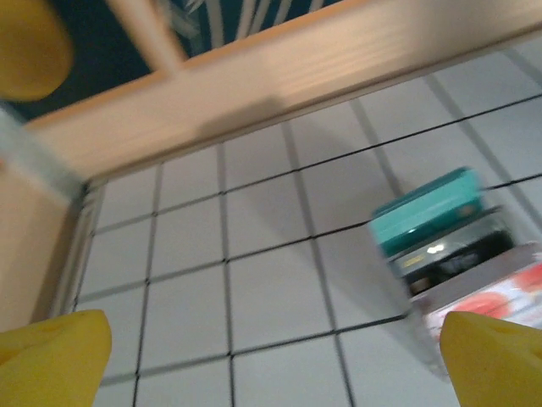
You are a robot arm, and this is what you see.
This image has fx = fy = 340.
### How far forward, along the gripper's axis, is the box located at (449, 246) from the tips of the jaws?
Something like 5.6 in.

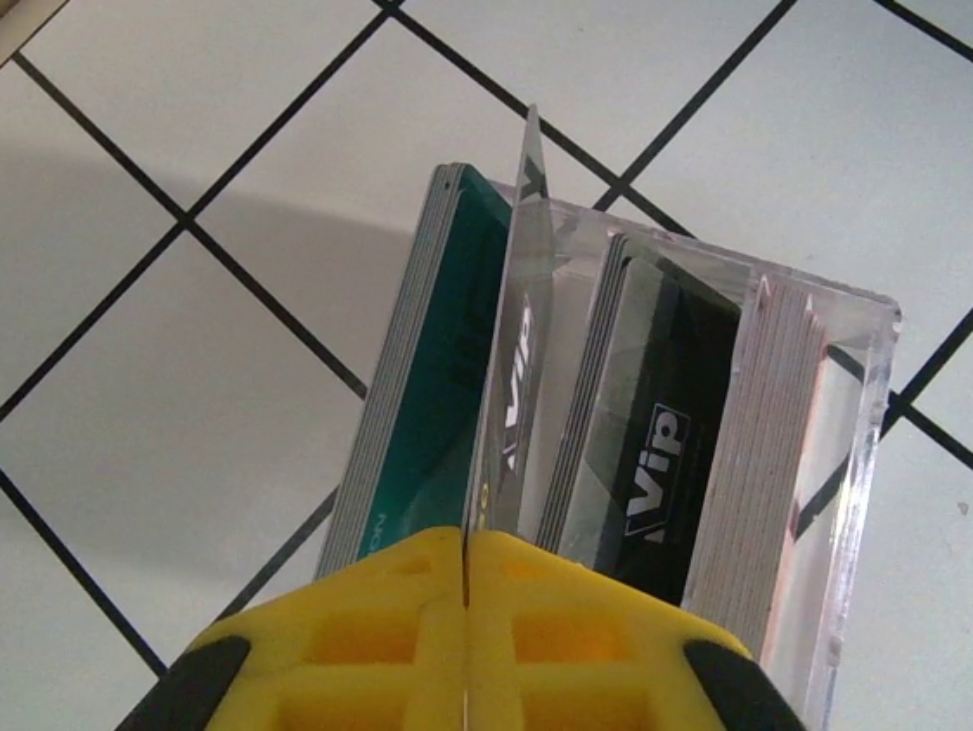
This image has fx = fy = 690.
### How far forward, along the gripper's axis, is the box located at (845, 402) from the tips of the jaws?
Something like 3.6 in.

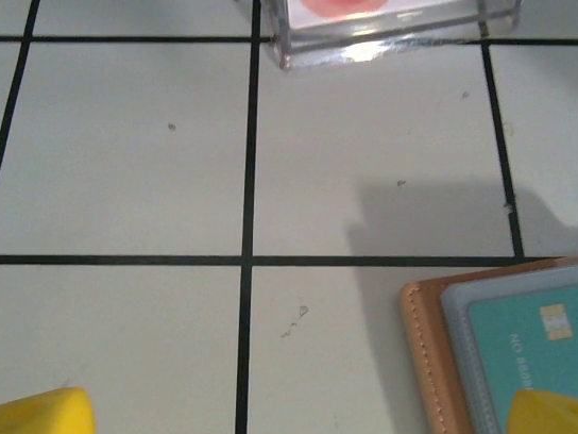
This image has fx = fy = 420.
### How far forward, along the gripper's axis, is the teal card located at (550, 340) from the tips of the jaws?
Something like 1.5 in.

